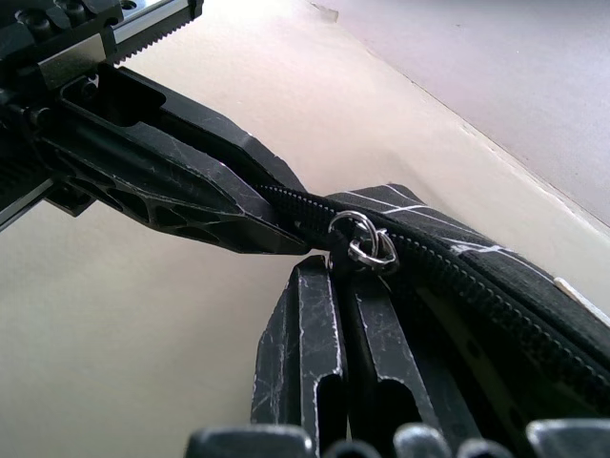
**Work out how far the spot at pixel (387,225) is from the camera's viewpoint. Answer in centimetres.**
roughly 7.9 centimetres

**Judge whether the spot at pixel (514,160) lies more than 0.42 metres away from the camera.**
no

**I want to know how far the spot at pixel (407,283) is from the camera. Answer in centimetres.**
roughly 7.5 centimetres

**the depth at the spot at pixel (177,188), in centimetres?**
roughly 8.7 centimetres

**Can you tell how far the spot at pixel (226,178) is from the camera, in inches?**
roughly 3.5 inches

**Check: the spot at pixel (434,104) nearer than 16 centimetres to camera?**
no

